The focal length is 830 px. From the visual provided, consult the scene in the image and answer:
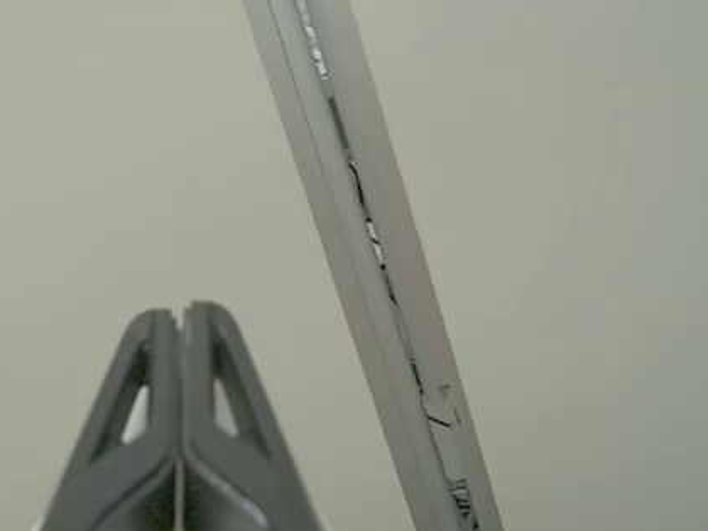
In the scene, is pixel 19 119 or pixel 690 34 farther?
pixel 19 119

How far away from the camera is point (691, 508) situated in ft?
2.178

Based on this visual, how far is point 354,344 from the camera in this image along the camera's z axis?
0.677m

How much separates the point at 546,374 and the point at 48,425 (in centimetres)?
43.7

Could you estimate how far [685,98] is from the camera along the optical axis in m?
0.595

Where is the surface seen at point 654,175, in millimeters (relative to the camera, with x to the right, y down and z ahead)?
(196, -61, 610)

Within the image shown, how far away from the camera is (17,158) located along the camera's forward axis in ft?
2.240

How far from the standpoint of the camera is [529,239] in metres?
0.637

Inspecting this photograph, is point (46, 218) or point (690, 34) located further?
point (46, 218)

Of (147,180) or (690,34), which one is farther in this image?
(147,180)

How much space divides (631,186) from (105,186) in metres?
0.395

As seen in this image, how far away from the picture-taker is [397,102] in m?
0.628

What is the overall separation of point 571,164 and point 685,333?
0.140m

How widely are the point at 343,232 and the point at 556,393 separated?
0.642 feet

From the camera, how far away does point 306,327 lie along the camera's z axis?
680 mm

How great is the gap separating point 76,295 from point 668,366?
46.4 cm

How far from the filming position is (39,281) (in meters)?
0.711

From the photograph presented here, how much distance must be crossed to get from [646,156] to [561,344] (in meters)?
0.144

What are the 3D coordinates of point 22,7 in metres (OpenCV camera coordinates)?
(-0.271, -0.214, 0.647)

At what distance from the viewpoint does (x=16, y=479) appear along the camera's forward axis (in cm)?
76.7

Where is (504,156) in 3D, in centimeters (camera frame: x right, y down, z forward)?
(10.2, -7.7, 62.4)
